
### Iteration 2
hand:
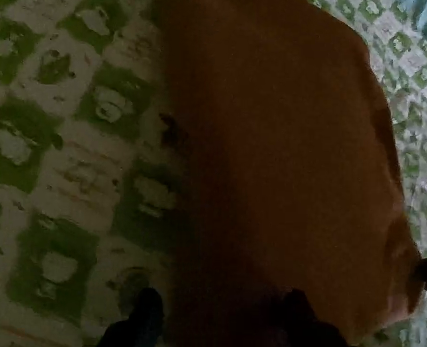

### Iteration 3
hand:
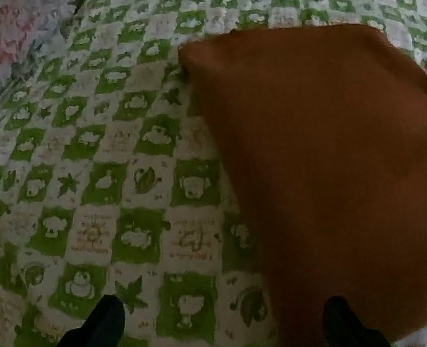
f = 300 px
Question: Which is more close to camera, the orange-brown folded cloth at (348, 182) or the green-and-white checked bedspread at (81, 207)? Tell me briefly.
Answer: The orange-brown folded cloth, by the look of it.

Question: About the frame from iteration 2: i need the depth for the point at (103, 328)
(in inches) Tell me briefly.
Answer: Maybe 4.8 inches.

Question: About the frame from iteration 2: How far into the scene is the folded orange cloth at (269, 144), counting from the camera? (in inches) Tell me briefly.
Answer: Roughly 6.4 inches from the viewpoint.

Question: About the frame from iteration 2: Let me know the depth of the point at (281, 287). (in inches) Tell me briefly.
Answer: Maybe 5.2 inches.

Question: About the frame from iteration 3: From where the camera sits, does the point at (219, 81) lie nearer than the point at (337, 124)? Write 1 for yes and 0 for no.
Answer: 0

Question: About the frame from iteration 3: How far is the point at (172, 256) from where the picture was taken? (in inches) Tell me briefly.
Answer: Approximately 7.9 inches.

